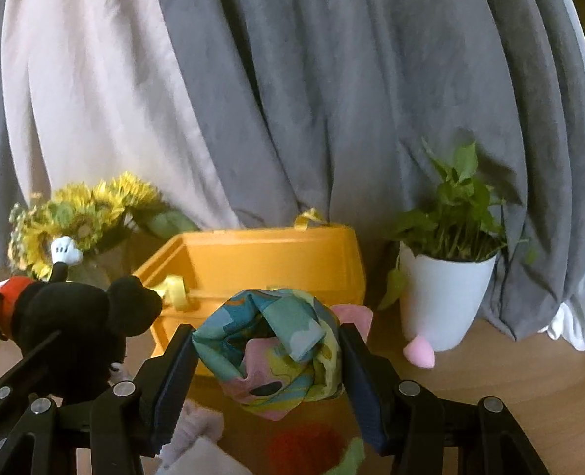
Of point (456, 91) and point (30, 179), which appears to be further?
point (30, 179)

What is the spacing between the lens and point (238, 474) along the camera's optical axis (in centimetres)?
22.2

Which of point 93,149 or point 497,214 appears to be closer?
point 497,214

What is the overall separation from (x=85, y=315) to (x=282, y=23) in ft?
1.466

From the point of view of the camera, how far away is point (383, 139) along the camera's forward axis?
399 millimetres

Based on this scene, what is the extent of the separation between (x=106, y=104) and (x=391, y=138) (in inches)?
19.74

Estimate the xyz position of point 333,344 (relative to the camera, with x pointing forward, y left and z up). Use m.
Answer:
(0.096, -0.014, -0.035)

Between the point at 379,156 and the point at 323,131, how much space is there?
104 millimetres

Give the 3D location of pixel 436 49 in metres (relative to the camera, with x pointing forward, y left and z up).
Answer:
(0.331, -0.209, 0.265)

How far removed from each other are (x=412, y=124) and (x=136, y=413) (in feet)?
1.668

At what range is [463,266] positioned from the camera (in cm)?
30.9

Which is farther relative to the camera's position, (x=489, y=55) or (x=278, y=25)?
(x=278, y=25)

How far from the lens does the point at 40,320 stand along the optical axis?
4.12 inches

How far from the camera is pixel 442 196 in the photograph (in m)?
0.317

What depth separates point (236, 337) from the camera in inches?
3.93

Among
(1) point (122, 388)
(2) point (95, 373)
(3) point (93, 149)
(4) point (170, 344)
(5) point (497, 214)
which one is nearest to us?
(1) point (122, 388)

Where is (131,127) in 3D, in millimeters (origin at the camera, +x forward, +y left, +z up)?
(453, 277, 197)

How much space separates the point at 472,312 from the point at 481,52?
0.352 m

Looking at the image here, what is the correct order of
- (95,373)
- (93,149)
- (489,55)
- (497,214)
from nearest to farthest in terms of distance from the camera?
(95,373)
(489,55)
(497,214)
(93,149)

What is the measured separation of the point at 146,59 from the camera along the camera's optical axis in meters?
0.426

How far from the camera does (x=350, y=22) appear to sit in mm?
320

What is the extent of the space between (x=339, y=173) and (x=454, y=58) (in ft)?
0.820

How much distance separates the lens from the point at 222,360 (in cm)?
9.2
